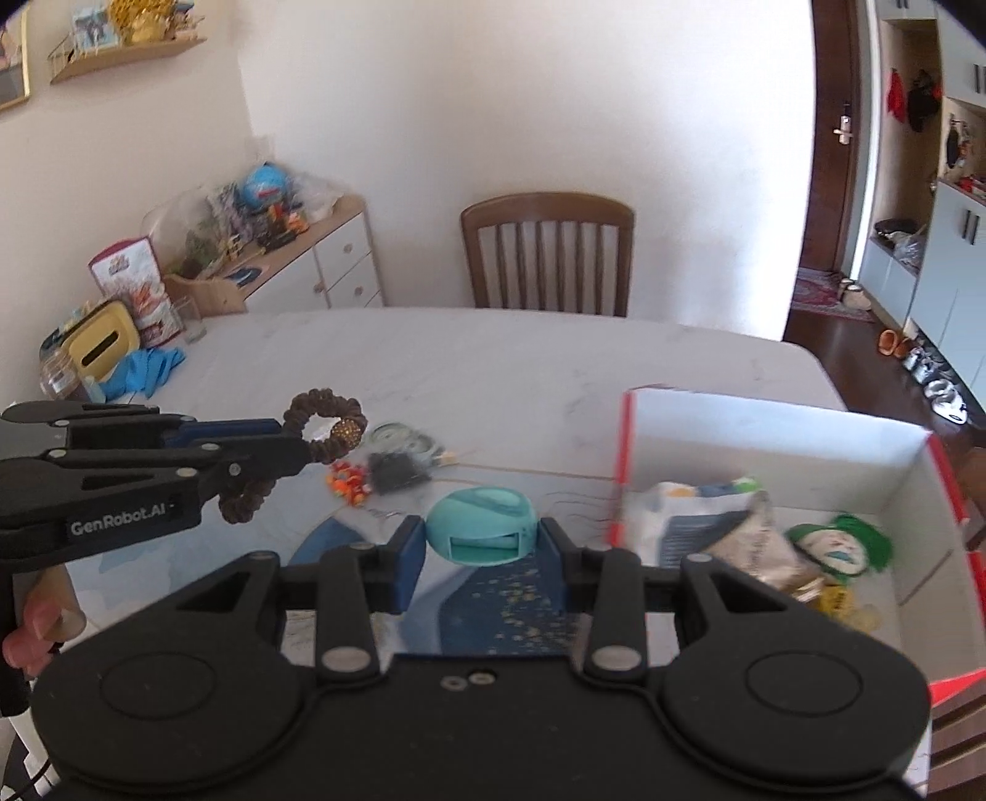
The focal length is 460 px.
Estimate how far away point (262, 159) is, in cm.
114.0
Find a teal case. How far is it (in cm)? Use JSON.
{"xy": [480, 527], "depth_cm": 13.5}
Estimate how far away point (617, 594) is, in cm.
7.7
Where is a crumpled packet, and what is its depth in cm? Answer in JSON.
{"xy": [697, 524], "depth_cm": 29.3}
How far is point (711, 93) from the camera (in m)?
0.82
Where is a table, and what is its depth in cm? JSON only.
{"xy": [493, 370], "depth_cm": 54.3}
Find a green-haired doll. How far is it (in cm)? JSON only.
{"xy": [835, 546], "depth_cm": 25.4}
